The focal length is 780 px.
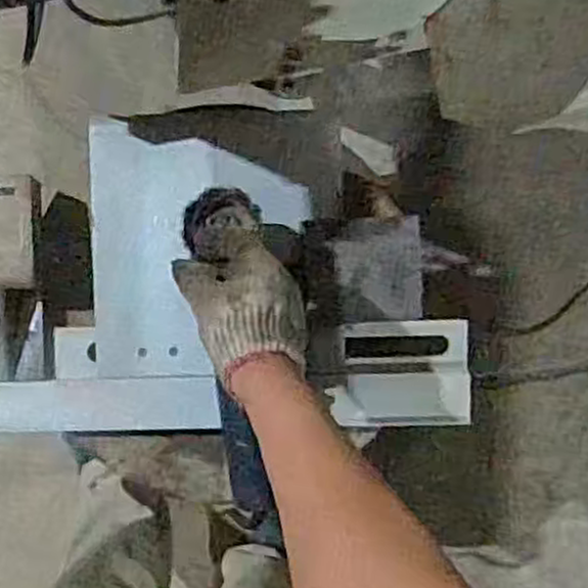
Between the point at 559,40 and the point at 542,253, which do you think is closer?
the point at 559,40

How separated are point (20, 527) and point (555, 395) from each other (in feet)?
2.915

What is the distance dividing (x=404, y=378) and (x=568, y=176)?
0.620 metres

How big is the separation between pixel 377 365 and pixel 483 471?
649 millimetres

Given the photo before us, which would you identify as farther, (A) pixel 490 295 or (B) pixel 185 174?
(A) pixel 490 295

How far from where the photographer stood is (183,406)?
2.418 feet

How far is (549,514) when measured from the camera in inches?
52.15

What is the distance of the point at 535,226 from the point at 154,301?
0.743 metres

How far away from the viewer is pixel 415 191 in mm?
1313

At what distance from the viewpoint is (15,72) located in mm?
1191

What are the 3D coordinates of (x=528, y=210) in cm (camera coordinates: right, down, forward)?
(35.1, -12.7, 128.0)

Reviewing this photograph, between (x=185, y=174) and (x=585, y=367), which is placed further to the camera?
(x=585, y=367)

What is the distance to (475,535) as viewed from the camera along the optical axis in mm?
1325

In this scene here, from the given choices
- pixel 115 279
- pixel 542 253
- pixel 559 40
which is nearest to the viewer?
pixel 559 40

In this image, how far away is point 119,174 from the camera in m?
0.731

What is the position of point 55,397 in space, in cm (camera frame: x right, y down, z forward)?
(-23.1, 10.0, 73.1)

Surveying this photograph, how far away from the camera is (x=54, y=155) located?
122.7 cm

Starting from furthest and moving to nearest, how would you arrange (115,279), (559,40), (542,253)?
(542,253) > (115,279) > (559,40)

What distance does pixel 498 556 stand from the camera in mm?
1320

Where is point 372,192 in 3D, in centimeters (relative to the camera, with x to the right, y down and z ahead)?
(7.0, -9.5, 76.1)

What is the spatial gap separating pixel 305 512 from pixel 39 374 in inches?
14.88

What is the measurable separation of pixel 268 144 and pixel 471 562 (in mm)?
872

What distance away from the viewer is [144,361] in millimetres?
738
